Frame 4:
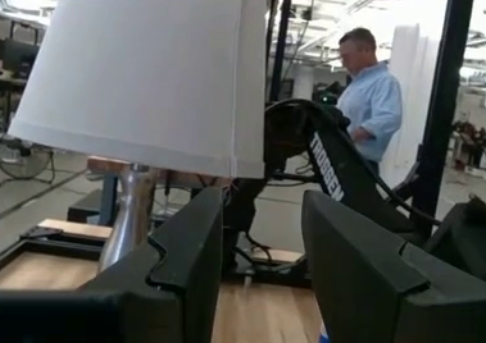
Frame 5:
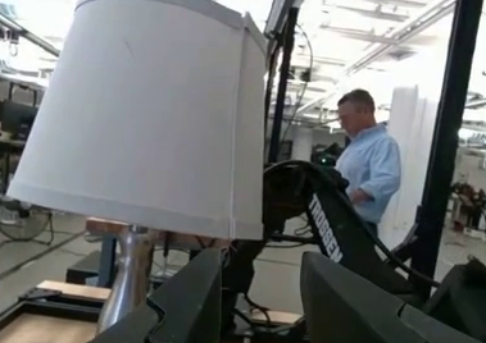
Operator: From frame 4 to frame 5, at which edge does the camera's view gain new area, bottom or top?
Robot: Top.
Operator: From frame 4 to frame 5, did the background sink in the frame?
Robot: Yes.
